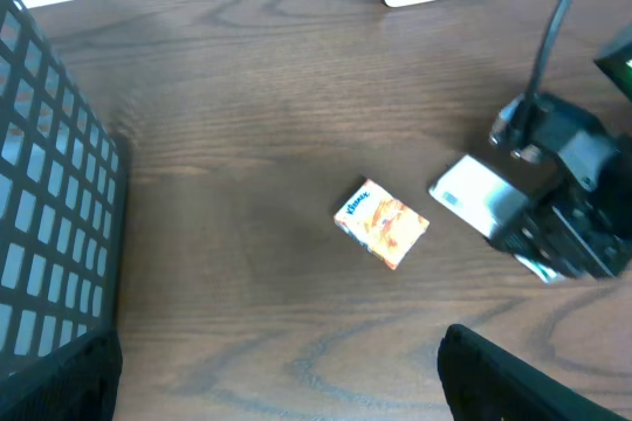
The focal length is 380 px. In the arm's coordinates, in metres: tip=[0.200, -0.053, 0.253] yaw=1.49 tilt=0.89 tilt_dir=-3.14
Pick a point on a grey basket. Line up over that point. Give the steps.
Grey basket: pixel (14, 168)
Going straight down, the gripper lands at: (307, 373)
Offset right in the picture ≈ -0.177 m
Offset up in the picture ≈ 0.112 m
Picture right, in the arm's axes = (cos(yaw), sin(yaw)) = (cos(1.49), sin(1.49)) = (0.081, 0.997)
Picture up, in the arm's axes = (-sin(yaw), cos(yaw)) = (-0.997, 0.081)
Move = offset right * picture right + offset up * picture up = -0.177 * (0.081, 0.997) + 0.112 * (-0.997, 0.081) = (-0.126, -0.167) m
Target = tip + move = (0.200, -0.053) + (-0.126, -0.167) = (0.074, -0.220) m
Distance to move = sqrt((-0.126)^2 + (-0.167)^2) = 0.209 m
Already lined up (within 0.02 m)? 0.209 >= 0.02, so no
